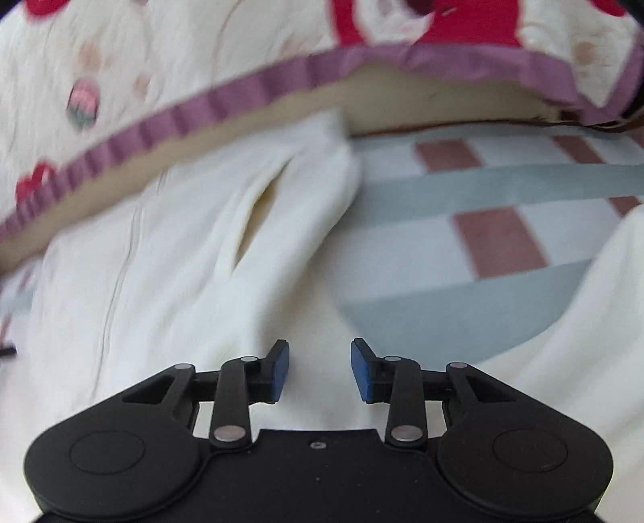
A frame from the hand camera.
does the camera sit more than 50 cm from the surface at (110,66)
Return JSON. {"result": false}
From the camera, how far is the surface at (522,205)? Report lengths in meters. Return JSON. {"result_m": 0.189}
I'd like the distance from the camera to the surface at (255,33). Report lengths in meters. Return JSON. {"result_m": 0.225}
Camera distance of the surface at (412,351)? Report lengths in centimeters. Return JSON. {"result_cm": 15.0}
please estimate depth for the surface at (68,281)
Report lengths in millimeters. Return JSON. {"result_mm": 238}
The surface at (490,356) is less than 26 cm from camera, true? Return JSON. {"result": true}
